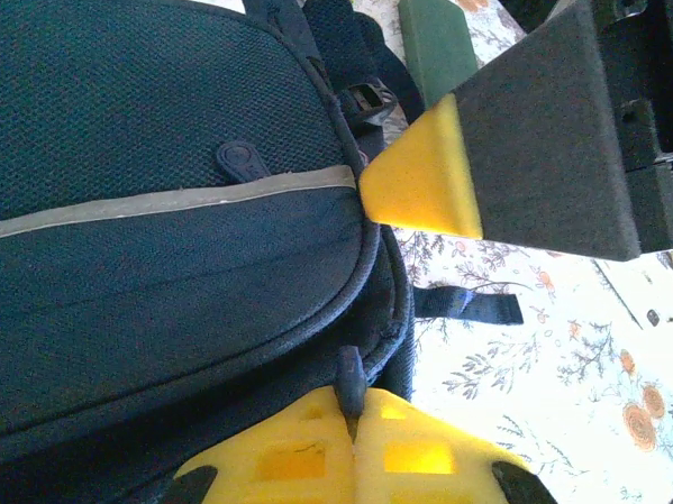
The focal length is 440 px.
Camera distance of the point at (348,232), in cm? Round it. 16
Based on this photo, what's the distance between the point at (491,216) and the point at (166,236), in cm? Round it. 9
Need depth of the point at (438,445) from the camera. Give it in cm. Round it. 7
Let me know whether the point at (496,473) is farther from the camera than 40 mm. Yes.
